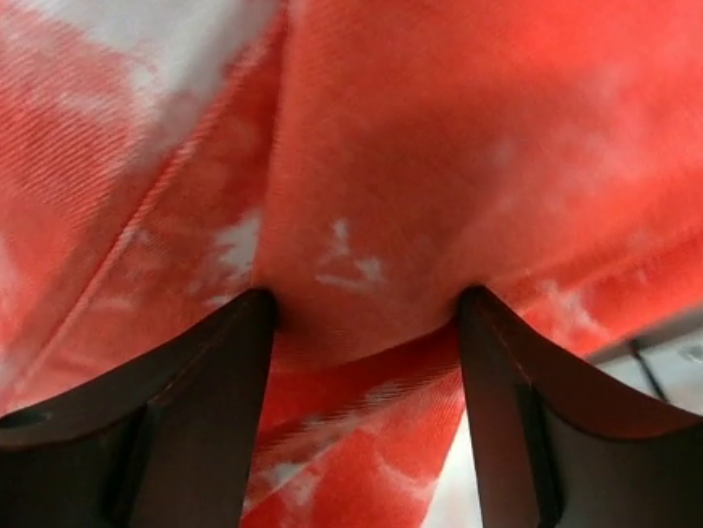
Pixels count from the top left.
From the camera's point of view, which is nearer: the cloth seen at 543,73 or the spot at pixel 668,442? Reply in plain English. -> Should be the spot at pixel 668,442.
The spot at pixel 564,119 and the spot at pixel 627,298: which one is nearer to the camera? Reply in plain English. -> It's the spot at pixel 564,119.
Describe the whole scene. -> Red fabric with pale, blotchy patches fills most of the view, hanging in folds. Two dark gripper fingers reach in from the lower left and lower right, with the fabric between their tips. A bit of a blurry, pale background shows at the bottom and on the right.
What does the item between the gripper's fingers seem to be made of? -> It seems to be made of woven fabric.
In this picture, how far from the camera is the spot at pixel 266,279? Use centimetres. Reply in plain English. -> Close to 13.7 cm.
